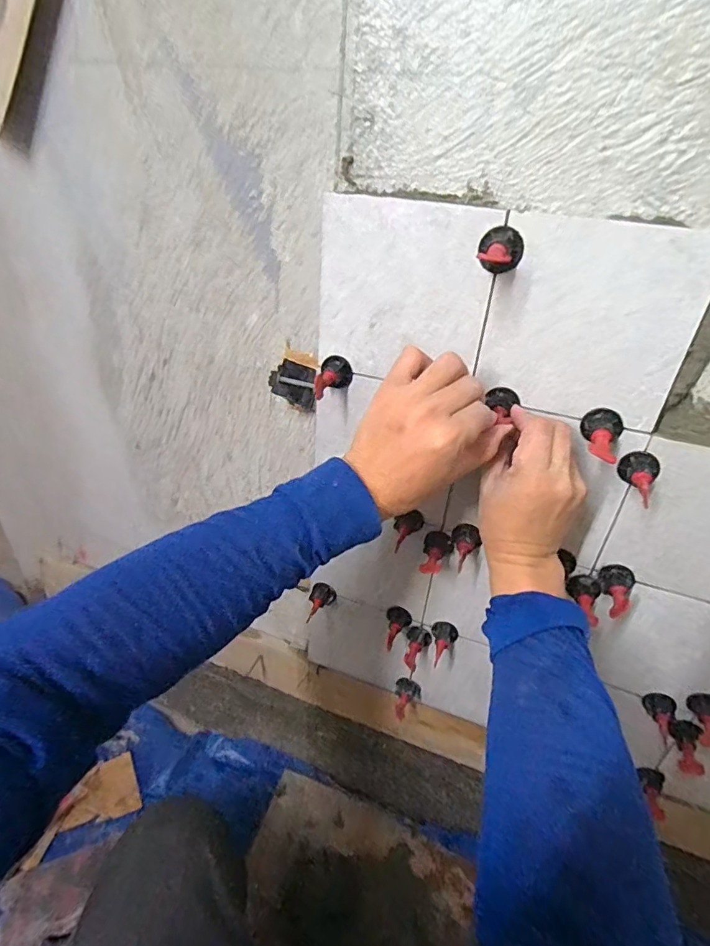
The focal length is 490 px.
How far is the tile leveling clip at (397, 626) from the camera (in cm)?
59.3
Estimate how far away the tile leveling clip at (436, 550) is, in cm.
51.7
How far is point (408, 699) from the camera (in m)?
0.64
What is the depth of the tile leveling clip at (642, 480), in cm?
40.3
